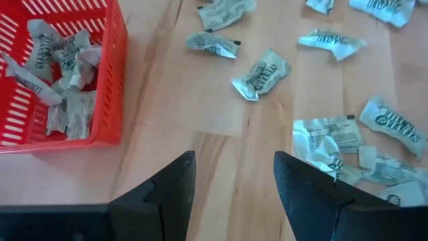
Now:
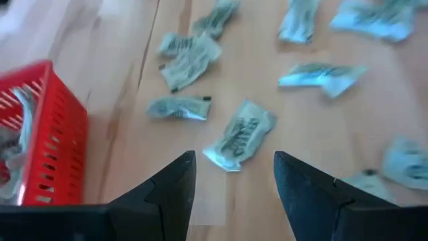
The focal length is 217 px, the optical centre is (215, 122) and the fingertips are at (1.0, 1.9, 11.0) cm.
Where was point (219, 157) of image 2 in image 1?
[243, 87]
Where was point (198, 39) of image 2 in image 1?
out of view
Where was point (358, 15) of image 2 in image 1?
out of view
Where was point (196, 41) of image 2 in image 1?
out of view
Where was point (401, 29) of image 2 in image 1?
[401, 18]
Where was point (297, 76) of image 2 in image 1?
[314, 39]
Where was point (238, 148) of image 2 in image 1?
[258, 85]
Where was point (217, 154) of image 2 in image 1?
[242, 84]
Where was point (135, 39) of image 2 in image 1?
out of view
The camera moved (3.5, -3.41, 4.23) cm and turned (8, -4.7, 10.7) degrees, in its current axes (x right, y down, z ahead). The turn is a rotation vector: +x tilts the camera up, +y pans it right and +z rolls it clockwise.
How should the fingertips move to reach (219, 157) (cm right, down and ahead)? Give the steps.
Match in image 1: (243, 87)
Lens distortion: small
With the camera's turn undone = (243, 87) rotated by (-8, 4.7, -10.7) degrees = (257, 111)
Parallax in y = 111 - 157 = -46 px
Pixels from centre = 111 - 122 = -11 px
Depth = (focal length * move down - pixels from centre * move ahead) / parallax = (217 * (-3.41) - (-11) * 4.23) / (-46) = (-739.97 - (-46.53)) / (-46) = -693.44 / (-46) = 15.1 cm
Right of the camera = (x - centre x) * depth / focal length = (219 - 215) * 15.1 / 217 = 0.3 cm
Down from the camera = (y - centre y) * depth / focal length = (157 - 122) * 15.1 / 217 = 2.4 cm
Offset = (right, down, depth) - fingertips = (0.3, 2.4, 15.1) - (1.0, 1.9, 11.0) = (-0.7, 0.5, 4.1) cm
Between the fingers? no
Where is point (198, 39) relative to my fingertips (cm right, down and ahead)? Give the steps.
Match in image 1: out of view, so can't triangulate
Depth by eye ~ 21.0 cm
Right of the camera = (x - centre x) * depth / focal length = (198 - 215) * 21.0 / 217 = -1.6 cm
Down from the camera = (y - centre y) * depth / focal length = (39 - 122) * 21.0 / 217 = -8.0 cm
Offset = (right, down, depth) - fingertips = (-1.6, -8.0, 21.0) - (1.0, 1.9, 11.0) = (-2.6, -9.9, 10.0) cm
Between the fingers? no
